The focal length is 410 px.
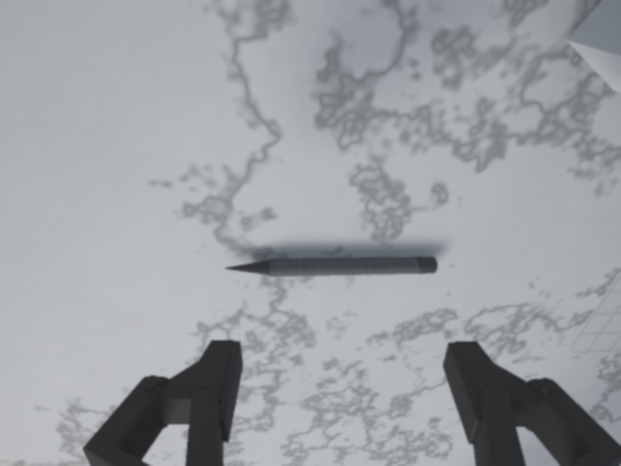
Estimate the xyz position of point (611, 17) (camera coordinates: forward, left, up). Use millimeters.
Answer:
(140, -103, 74)

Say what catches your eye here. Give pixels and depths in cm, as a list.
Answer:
- pen (340, 266): 19.3 cm

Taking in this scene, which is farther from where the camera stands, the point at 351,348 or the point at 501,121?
the point at 351,348

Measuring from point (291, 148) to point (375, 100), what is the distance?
0.122 feet

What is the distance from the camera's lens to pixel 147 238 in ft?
0.584

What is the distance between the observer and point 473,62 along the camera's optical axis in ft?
0.506

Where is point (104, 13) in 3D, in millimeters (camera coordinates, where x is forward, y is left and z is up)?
(129, 65, 69)

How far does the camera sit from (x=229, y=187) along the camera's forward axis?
6.68 inches

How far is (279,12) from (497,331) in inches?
8.53

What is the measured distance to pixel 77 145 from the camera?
15.1 centimetres

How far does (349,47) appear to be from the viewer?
14.5cm

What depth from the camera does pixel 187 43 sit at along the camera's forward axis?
0.449ft

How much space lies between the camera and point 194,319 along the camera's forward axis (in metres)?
0.209

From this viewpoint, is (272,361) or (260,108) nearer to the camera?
(260,108)

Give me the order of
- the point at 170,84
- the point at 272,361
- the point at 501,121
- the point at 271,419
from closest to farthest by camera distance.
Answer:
the point at 170,84
the point at 501,121
the point at 272,361
the point at 271,419

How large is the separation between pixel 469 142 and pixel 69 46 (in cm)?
15.3

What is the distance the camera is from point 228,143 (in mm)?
159

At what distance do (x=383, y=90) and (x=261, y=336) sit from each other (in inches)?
5.56
